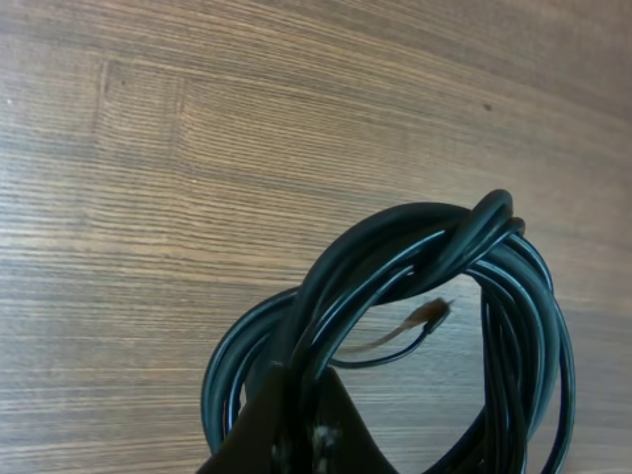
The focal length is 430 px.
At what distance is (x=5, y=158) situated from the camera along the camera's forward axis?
7.36 inches

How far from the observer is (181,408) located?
0.696 feet

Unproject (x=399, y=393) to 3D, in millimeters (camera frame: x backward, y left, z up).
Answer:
(-258, -50, -94)

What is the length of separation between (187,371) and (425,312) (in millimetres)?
145

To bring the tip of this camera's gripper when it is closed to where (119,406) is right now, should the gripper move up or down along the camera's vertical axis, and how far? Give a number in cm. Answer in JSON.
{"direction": "down", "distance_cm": 4.8}

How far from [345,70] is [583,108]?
195 mm

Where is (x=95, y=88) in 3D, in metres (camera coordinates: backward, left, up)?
(-0.201, 0.106, 0.071)

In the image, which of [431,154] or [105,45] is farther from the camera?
[431,154]

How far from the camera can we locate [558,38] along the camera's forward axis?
31.3cm

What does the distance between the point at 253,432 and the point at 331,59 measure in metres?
0.226

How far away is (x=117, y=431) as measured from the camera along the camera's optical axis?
0.201m

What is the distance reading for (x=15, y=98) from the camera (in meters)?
0.189

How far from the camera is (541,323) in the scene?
0.382 ft

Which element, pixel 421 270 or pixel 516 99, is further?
pixel 516 99

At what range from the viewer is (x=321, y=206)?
9.54 inches

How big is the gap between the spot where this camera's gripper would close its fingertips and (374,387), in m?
0.171

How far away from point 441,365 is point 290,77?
7.72 inches

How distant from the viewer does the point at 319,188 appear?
0.242 metres

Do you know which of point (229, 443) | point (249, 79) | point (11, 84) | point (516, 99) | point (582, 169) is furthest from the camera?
point (582, 169)

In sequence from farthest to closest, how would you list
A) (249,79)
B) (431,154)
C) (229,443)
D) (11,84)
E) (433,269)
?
(431,154) → (249,79) → (11,84) → (433,269) → (229,443)

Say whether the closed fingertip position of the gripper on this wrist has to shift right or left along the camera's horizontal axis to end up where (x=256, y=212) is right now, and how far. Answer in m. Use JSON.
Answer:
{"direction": "left", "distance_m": 0.028}

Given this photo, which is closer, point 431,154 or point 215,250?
point 215,250

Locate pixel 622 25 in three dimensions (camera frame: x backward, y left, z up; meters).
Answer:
(-0.338, -0.239, 0.165)

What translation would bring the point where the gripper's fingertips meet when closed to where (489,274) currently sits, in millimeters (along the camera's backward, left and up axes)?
(-15, -48, 24)

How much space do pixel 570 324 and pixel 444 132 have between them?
169 mm

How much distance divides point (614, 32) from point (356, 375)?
0.329m

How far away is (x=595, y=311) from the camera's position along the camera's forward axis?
1.053ft
